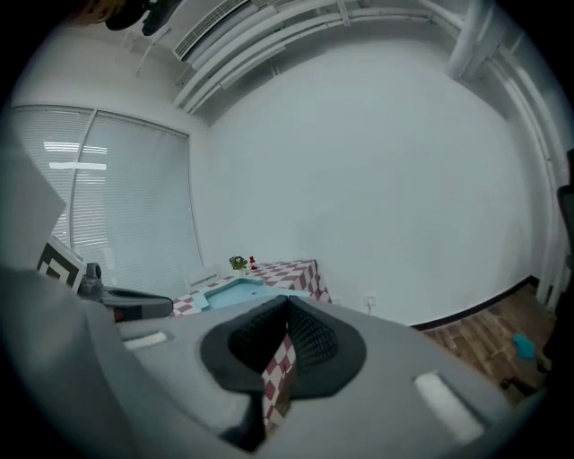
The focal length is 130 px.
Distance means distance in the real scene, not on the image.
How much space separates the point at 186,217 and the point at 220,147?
874 millimetres

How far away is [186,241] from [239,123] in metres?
1.33

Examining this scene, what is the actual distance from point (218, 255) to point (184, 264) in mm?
379

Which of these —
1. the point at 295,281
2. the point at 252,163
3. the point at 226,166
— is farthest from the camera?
the point at 226,166

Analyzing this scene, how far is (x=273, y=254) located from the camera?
1.12 metres

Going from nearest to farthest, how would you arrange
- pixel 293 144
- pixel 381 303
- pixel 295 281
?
pixel 295 281, pixel 381 303, pixel 293 144

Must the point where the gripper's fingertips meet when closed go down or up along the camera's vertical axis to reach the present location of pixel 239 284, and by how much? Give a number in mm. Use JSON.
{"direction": "down", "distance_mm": 276}

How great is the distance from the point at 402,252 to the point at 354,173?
1.971 ft

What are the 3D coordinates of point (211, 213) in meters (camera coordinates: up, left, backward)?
(0.162, 0.854, -1.368)

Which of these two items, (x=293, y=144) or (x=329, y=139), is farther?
(x=293, y=144)

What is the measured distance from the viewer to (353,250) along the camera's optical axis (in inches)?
33.36

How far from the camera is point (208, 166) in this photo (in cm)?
140.1

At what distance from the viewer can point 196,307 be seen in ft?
1.62

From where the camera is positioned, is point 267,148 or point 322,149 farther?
point 267,148

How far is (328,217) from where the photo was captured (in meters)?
0.91

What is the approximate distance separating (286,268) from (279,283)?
9.58 inches

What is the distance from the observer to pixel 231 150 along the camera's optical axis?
4.088ft

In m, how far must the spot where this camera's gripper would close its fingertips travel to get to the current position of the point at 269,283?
0.62

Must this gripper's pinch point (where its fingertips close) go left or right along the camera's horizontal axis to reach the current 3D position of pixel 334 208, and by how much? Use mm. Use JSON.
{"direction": "right", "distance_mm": 315}

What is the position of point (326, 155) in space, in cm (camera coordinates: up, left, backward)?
(51.4, -27.0, -86.6)

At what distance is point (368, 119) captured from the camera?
0.71 meters

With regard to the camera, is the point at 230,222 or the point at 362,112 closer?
the point at 362,112

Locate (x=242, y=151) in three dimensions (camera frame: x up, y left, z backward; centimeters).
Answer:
(75.1, 45.1, -118.5)

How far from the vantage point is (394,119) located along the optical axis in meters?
0.63

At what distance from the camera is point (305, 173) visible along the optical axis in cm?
94.6

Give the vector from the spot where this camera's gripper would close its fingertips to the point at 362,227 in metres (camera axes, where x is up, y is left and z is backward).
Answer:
(0.061, -0.488, -0.706)

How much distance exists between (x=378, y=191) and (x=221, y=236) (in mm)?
1469
